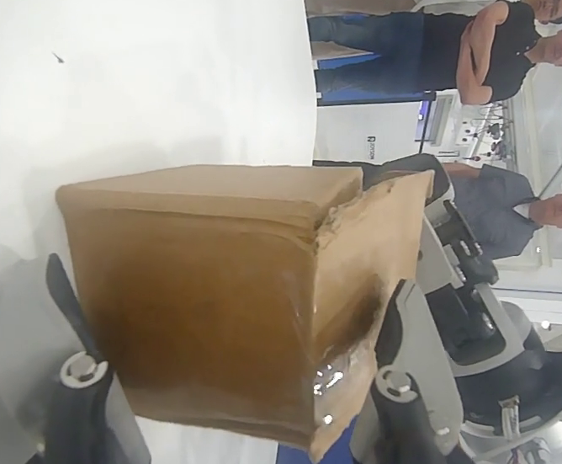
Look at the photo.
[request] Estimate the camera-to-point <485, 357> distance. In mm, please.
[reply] 198 millimetres
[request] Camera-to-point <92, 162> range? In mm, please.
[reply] 135 millimetres
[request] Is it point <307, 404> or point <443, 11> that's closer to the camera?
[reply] point <307, 404>
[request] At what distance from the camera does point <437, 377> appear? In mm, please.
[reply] 96 millimetres
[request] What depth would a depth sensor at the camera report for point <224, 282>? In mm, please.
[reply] 105 millimetres
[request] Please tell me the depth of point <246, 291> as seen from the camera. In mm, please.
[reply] 104 millimetres
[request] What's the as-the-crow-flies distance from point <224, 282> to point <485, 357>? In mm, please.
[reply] 157 millimetres
